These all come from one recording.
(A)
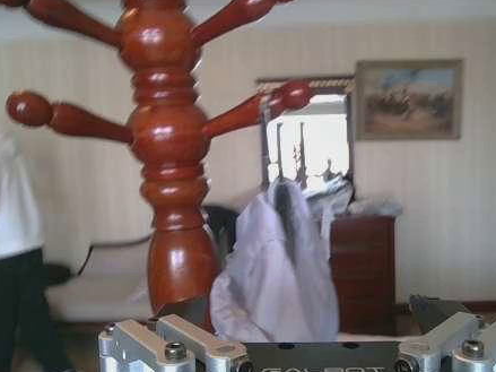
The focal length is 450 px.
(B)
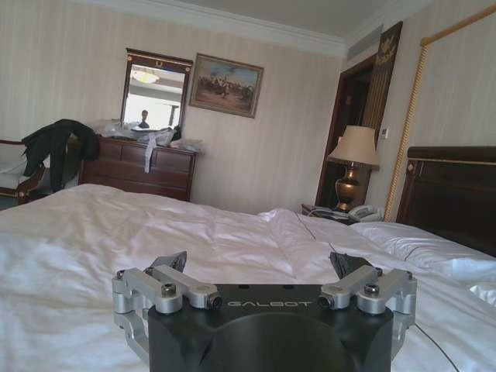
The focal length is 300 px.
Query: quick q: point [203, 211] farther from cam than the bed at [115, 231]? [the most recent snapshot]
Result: yes
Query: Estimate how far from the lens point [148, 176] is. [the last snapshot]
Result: Somewhere near 3.22 m.
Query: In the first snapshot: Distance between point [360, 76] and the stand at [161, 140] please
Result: Roughly 3.22 m.
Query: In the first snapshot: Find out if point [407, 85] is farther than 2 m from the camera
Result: yes
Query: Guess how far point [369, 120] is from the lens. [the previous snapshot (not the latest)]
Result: Estimated at 3.43 m.
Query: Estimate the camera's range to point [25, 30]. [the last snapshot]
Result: About 3.34 m.
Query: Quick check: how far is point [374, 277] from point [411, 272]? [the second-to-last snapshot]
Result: approx 0.64 m
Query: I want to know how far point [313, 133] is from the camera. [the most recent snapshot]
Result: About 3.85 m.
